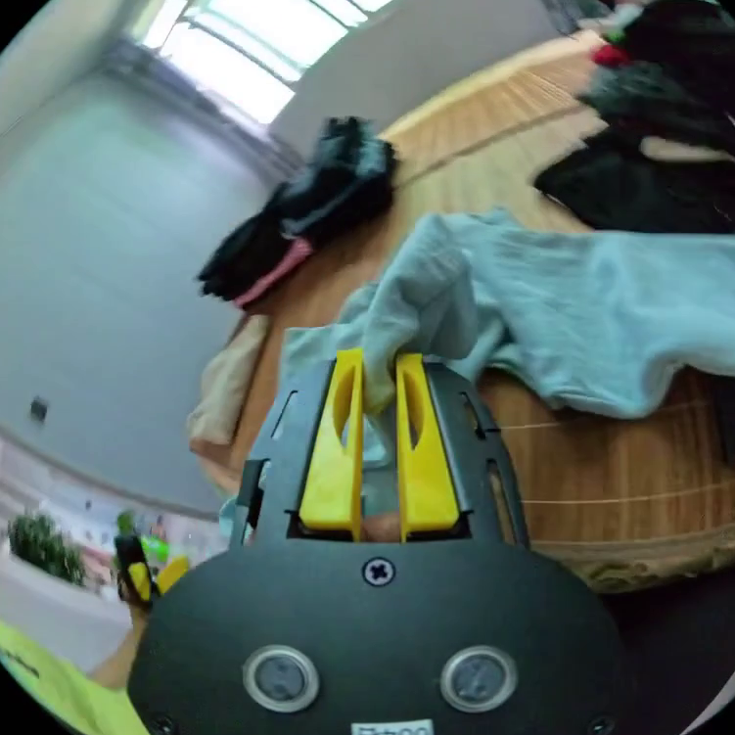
distance from the surface at [578, 506] to the surface at [446, 441] - 15.0 cm
the surface at [252, 289] distance from viewpoint - 90.7 cm
the surface at [594, 504] distance from the surface at [411, 192] - 60.0 cm
